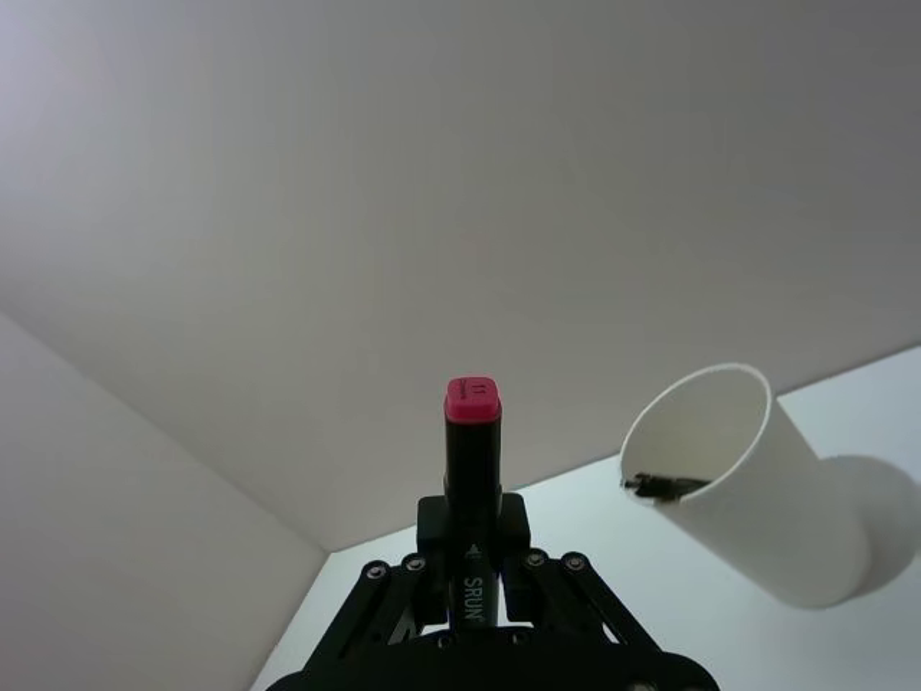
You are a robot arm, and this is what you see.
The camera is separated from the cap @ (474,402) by 0.143 m.
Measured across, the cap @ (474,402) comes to 0.014 m.
